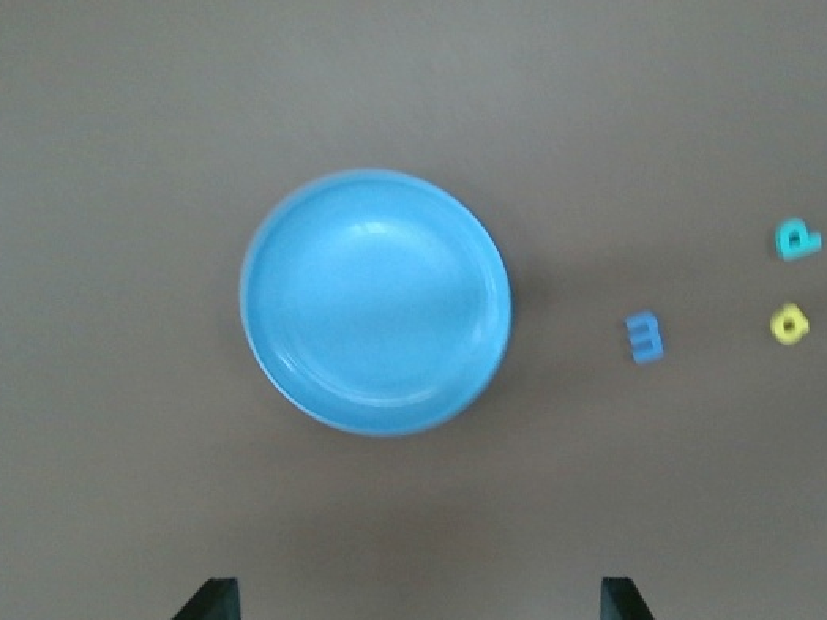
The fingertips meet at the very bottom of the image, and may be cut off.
image from the wrist: is it up or down to get on the blue plate at (377, 298)
Answer:
up
tcp to the blue plate at (377, 298) along the approach axis, how far
I need it in centimetres. Number only.
Answer:
31.5
Right or left: which way to slide the gripper toward the blue plate at (377, 298)?
Answer:
left
